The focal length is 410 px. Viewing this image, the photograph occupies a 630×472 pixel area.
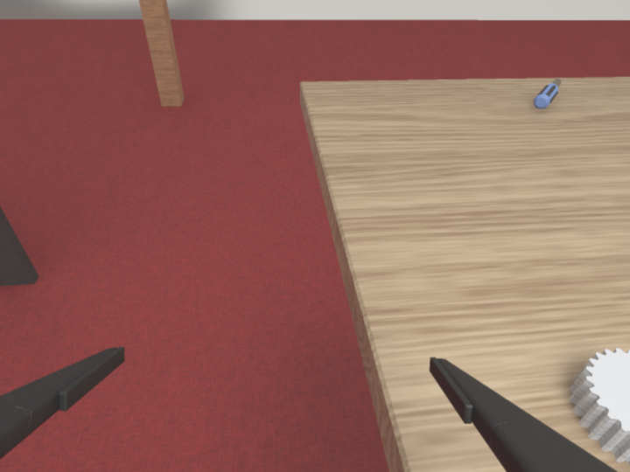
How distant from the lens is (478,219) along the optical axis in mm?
300

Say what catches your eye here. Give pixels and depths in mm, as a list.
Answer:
- screwdriver [547, 94]: 466 mm

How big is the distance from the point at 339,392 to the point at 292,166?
1.10 meters

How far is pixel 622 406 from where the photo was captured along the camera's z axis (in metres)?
0.17

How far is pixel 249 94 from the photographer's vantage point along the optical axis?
2.51 m

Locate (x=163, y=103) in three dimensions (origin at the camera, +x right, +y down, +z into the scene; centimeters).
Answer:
(-86.2, -75.3, 231.0)

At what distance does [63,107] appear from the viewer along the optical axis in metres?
2.29

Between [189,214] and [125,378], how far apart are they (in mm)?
679

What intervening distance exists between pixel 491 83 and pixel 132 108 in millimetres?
2214

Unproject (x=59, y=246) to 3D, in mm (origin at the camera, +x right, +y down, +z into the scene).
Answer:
(-851, 34, 1357)

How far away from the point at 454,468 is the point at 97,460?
3.006 ft

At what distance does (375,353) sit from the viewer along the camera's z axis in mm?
208

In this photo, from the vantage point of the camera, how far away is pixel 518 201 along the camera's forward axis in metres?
0.32

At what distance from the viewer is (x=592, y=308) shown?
234 millimetres

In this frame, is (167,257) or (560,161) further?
(167,257)

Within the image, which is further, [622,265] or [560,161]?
[560,161]

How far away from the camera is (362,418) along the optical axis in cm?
91.9

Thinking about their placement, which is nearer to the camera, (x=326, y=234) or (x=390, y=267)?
(x=390, y=267)
